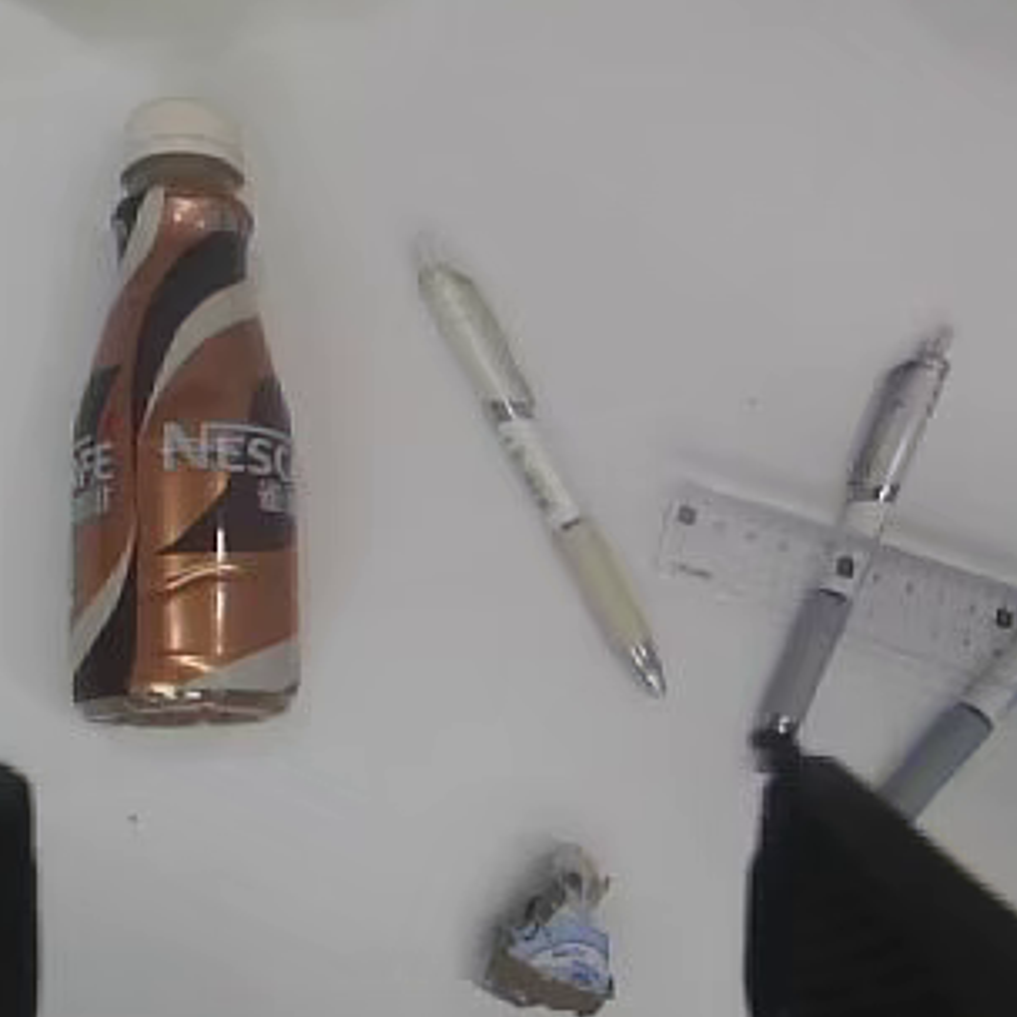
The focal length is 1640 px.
Would panning the wrist camera slightly right bring the bottle located at [182, 633] nearer the image centre?
A: yes B: no
B: no
Is it true that the bottle located at [182, 633] is anywhere but the right half of the image?
A: yes B: no
A: yes
